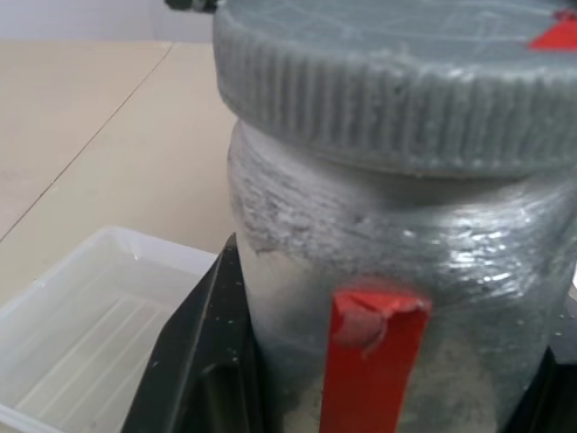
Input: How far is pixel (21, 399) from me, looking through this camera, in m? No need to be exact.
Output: approx. 0.23 metres
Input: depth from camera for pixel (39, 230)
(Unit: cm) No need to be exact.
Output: approx. 34 centimetres
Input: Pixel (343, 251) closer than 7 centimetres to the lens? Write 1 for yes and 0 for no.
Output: 1
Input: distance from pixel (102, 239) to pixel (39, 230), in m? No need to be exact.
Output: approx. 0.07 metres
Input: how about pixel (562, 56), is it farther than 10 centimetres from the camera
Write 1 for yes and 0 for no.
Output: 0
